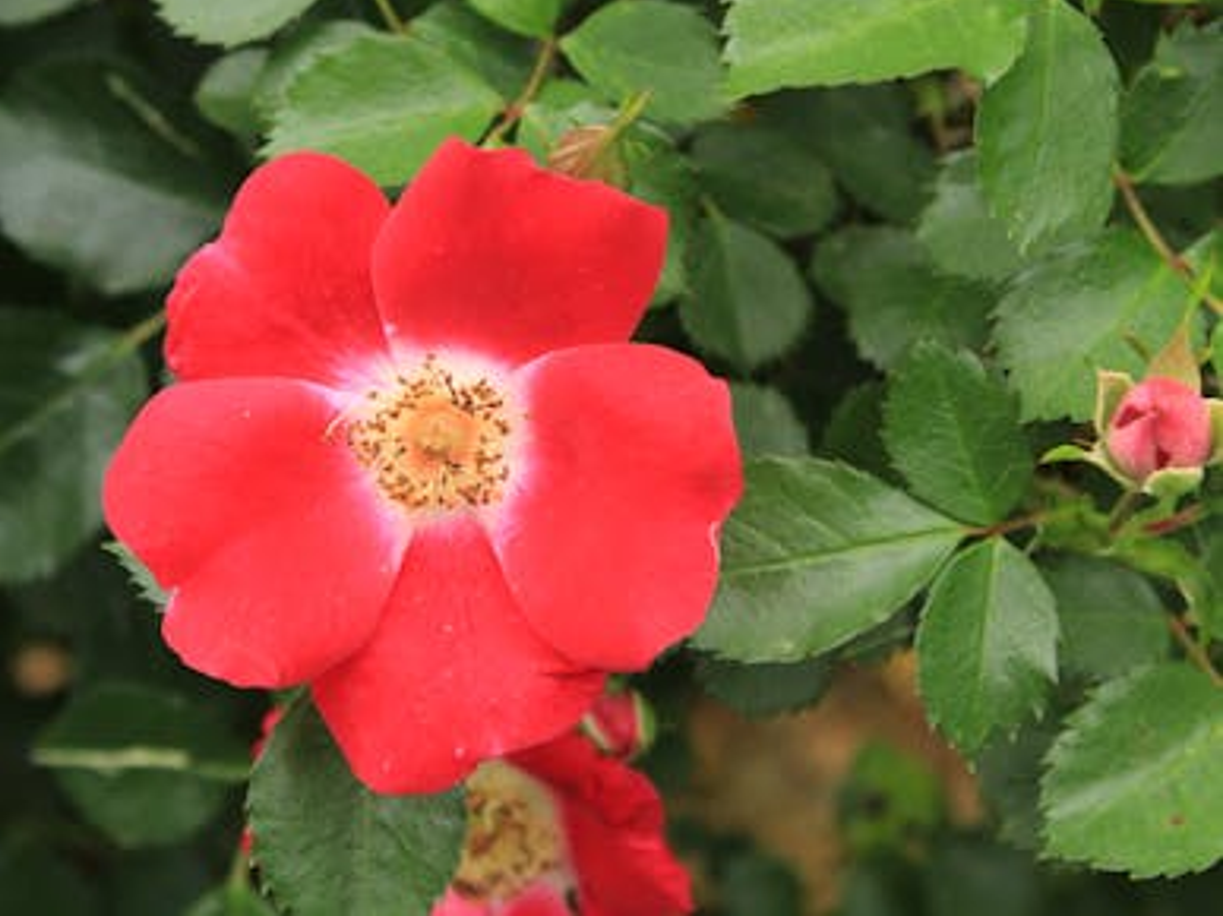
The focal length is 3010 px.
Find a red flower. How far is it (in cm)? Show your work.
Pixel: (428, 459)
Edge pixels: (352, 168), (466, 769)
Size in pixels = sqrt((466 - 352)^2 + (769 - 168)^2) = 612 px
True size ≈ 7.2 cm
Depth = focal length * true size / size in pixels = 3010 * 7.2 / 612 = 35.4 cm
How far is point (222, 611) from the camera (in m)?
0.35
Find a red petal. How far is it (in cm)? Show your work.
Pixel: (617, 500)
Edge pixels: (598, 664), (636, 345)
Size in pixels = sqrt((636 - 598)^2 + (664 - 345)^2) = 321 px
True size ≈ 3.7 cm
Depth = focal length * true size / size in pixels = 3010 * 3.7 / 321 = 34.7 cm
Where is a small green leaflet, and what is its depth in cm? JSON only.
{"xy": [867, 1], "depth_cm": 35.4}
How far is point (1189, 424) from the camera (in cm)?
33.6
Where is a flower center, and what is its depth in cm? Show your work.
Pixel: (434, 440)
Edge pixels: (352, 424), (507, 462)
Size in pixels = sqrt((507 - 352)^2 + (462 - 424)^2) = 160 px
True size ≈ 2.0 cm
Depth = focal length * true size / size in pixels = 3010 * 2.0 / 160 = 37.6 cm
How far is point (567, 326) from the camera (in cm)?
35.8
